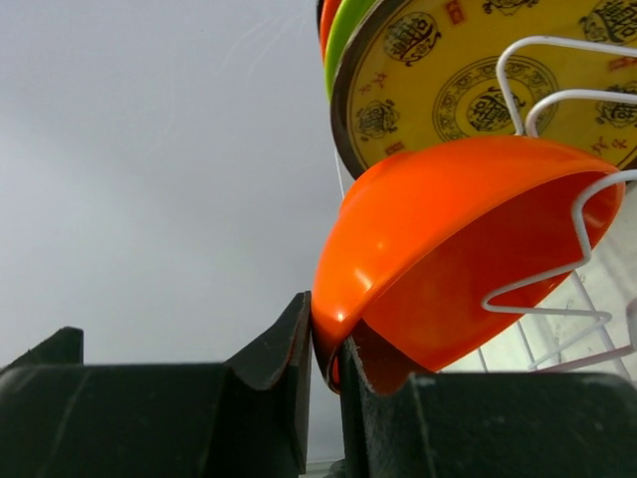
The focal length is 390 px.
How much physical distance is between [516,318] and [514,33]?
0.390 ft

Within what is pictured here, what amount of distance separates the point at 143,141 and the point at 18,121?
12.7 cm

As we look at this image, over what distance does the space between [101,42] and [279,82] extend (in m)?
0.188

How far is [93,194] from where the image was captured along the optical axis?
1.485ft

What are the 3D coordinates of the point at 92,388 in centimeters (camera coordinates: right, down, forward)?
(-2.0, 1.2, 3.3)

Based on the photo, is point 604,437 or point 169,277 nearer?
point 604,437

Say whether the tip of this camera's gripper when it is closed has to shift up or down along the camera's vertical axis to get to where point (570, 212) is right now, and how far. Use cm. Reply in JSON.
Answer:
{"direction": "up", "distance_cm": 3.0}

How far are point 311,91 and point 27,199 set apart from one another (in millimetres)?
349

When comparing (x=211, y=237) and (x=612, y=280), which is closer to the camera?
(x=612, y=280)

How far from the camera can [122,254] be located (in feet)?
1.579

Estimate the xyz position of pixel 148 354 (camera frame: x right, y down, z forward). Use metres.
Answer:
(-0.243, 0.148, 0.531)

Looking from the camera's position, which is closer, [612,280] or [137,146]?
[612,280]

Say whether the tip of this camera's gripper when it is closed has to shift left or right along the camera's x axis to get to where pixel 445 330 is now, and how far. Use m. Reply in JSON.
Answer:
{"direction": "right", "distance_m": 0.055}

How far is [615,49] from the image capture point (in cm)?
14.3

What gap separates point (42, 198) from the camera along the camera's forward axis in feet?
1.460

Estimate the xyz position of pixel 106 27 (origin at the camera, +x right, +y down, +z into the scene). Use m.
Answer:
(-0.227, -0.225, 0.400)

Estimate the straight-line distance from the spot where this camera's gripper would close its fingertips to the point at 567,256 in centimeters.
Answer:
9.7

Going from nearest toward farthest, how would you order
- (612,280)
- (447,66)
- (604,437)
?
(604,437), (447,66), (612,280)

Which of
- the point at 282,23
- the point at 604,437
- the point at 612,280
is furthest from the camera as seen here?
the point at 282,23

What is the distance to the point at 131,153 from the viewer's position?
0.445 meters

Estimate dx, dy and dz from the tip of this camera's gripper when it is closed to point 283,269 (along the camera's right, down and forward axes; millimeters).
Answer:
(-57, 14, 378)

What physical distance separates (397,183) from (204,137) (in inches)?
15.53

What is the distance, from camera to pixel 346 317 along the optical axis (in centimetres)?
10.2

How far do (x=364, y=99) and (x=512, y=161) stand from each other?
10.0cm

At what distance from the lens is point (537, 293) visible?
0.166 m

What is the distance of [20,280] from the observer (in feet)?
1.544

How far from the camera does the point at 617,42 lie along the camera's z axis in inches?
5.81
